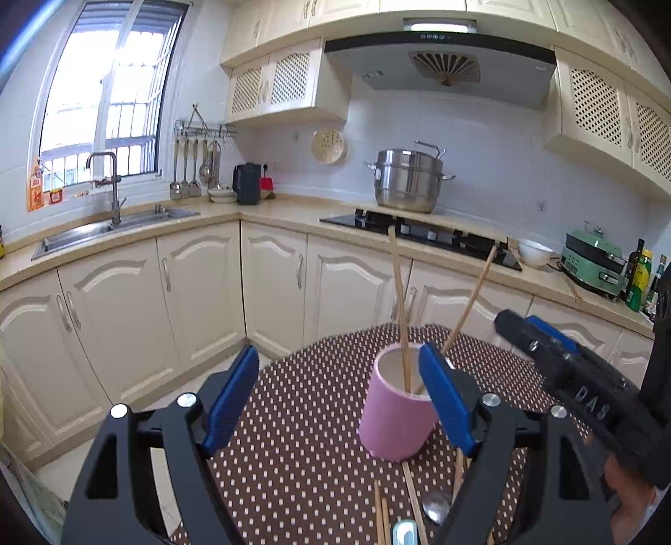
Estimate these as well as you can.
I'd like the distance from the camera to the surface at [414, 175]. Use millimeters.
883
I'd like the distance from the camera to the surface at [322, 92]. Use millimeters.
1035
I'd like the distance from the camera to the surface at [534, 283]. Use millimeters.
580
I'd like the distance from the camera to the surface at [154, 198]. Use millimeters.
1142
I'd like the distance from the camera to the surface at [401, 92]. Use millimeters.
1074
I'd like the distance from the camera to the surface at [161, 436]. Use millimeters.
59
